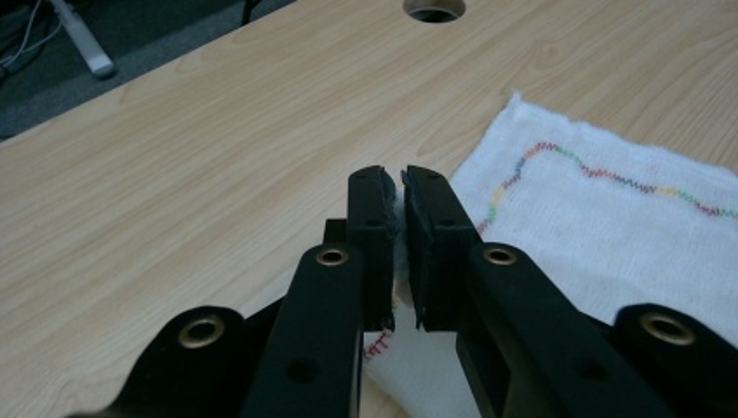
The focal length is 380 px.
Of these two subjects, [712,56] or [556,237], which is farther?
[712,56]

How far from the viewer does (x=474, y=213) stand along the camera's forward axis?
0.194 m

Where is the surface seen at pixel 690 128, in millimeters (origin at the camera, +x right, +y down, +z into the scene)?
(191, -49, 223)

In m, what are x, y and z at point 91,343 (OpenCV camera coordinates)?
(-0.120, 0.058, 0.162)

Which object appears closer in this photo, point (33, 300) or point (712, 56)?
point (33, 300)

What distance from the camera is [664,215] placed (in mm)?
191

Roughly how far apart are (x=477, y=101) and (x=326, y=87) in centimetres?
9.8

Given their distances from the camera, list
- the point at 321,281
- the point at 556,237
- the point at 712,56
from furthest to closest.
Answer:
the point at 712,56, the point at 556,237, the point at 321,281

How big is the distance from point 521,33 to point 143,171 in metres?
0.272

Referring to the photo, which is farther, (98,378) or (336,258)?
(98,378)

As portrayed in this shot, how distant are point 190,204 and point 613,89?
268mm

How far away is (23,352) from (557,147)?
0.920 feet

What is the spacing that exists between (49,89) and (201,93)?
1447 mm

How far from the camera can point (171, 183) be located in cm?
20.9

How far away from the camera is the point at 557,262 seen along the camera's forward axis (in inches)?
7.03

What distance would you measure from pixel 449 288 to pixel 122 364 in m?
0.150

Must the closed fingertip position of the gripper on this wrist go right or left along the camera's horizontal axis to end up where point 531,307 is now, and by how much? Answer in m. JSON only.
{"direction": "right", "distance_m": 0.021}

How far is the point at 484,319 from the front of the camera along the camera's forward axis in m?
0.066

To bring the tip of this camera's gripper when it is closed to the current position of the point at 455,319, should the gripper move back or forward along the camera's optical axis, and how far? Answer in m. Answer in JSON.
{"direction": "back", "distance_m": 0.021}

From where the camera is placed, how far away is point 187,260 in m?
0.183

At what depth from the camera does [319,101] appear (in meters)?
0.243

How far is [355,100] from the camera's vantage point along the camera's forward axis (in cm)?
24.3

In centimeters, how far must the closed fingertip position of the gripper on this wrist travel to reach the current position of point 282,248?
9.4

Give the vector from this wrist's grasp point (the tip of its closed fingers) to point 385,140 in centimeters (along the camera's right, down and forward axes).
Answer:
(0.5, -3.6, 11.6)

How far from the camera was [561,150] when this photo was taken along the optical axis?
0.216 m

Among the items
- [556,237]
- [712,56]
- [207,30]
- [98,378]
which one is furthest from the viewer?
[207,30]

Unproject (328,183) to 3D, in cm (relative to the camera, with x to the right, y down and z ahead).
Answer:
(-2.2, -1.4, 20.7)
